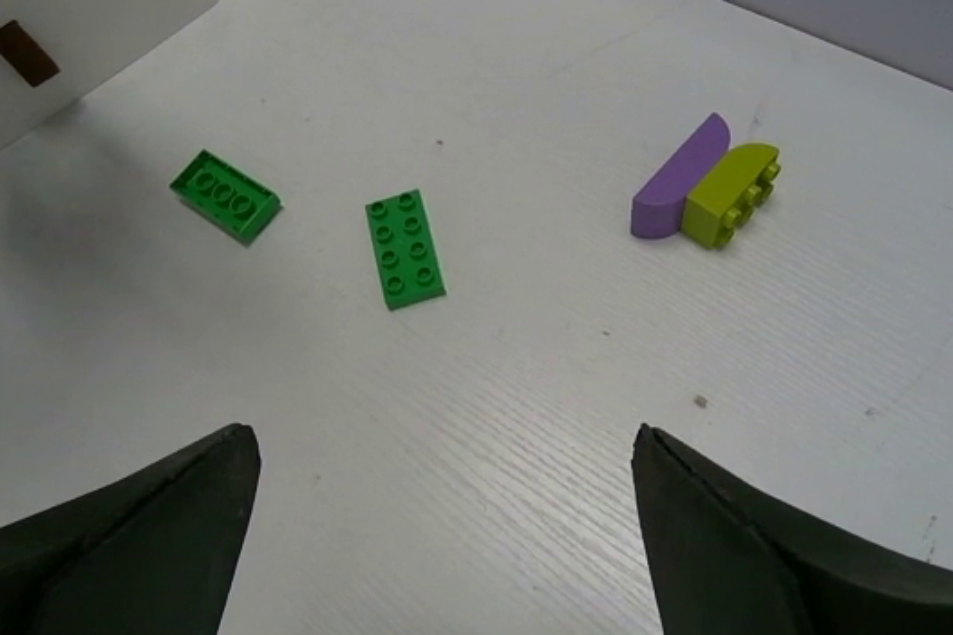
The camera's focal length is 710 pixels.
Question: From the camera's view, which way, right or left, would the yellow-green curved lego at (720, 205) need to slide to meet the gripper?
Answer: Left

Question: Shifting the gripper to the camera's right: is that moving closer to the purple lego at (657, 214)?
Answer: Yes

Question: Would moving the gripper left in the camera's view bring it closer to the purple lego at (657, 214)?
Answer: No

